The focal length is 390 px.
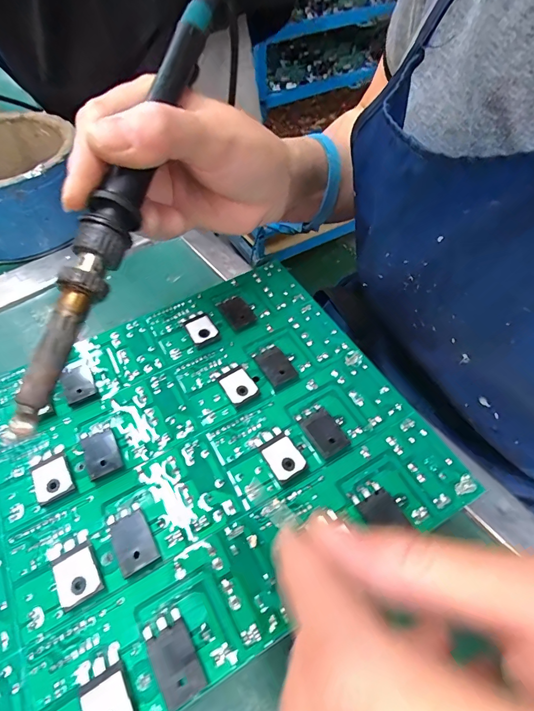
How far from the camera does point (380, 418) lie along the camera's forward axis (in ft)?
0.637

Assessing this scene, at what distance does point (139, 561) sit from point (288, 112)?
1.211 m

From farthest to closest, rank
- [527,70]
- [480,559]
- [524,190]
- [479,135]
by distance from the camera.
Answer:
[479,135]
[527,70]
[524,190]
[480,559]

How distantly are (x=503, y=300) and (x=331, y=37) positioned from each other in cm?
116.8

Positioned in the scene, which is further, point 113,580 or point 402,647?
point 113,580

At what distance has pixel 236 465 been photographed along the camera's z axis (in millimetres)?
182

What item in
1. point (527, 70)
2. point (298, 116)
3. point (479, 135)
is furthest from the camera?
point (298, 116)

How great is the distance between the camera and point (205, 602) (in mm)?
152

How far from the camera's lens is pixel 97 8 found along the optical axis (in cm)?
36.5

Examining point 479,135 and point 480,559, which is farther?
point 479,135

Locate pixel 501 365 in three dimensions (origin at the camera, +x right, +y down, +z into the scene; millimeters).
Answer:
(105, 4, 177)

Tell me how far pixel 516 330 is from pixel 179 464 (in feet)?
0.515

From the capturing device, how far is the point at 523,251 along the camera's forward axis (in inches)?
5.71

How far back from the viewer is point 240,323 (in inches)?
8.85

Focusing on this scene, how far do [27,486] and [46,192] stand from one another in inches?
8.00

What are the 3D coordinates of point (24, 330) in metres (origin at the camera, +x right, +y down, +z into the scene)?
(-0.171, -0.018, 0.267)

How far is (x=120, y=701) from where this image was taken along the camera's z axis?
0.430ft

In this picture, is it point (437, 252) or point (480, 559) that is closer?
point (480, 559)

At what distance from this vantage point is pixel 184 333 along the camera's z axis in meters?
0.227

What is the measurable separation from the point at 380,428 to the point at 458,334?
0.059 m

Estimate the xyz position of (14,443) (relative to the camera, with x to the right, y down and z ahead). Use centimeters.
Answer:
(-12.4, 4.3, 18.8)

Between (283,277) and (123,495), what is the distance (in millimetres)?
156

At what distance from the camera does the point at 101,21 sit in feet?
1.253
